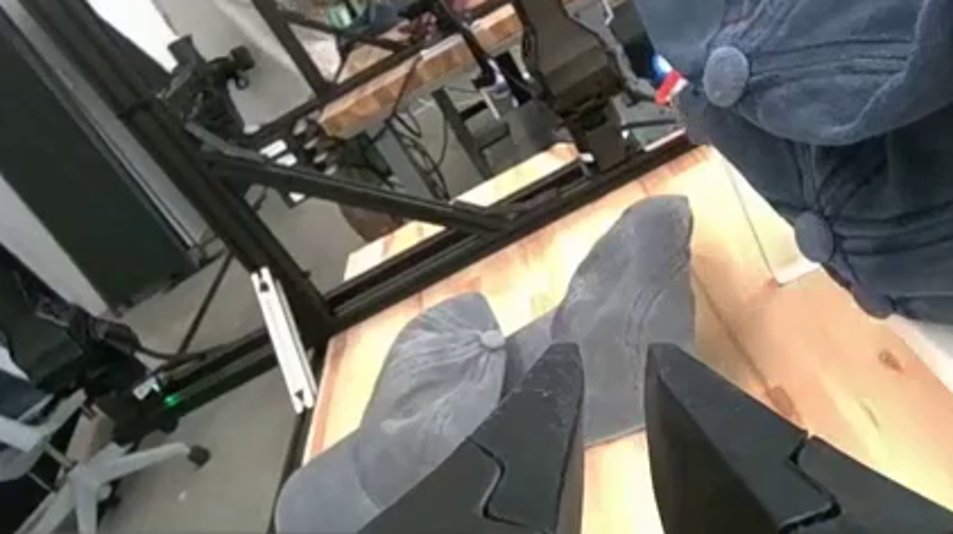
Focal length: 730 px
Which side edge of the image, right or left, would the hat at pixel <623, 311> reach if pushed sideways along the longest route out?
Left
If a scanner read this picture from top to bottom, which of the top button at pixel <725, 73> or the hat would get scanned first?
The top button
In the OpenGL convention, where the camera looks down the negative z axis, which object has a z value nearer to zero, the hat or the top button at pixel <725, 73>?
The top button
